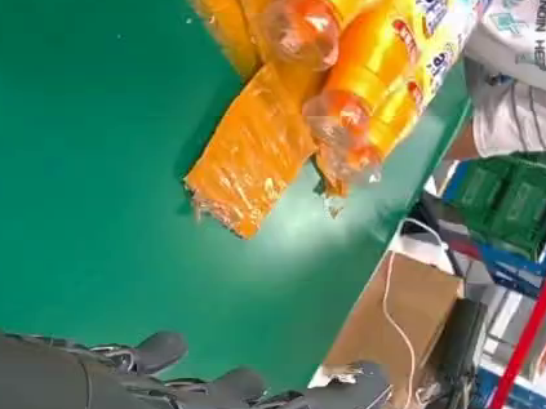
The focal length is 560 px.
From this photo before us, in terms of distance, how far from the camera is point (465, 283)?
84.7cm

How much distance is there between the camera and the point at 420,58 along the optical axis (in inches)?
20.94

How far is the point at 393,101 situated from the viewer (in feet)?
1.801

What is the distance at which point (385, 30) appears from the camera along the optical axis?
0.482 meters

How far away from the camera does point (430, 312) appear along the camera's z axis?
0.795 meters

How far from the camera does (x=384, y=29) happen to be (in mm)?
481

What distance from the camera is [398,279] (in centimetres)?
83.5
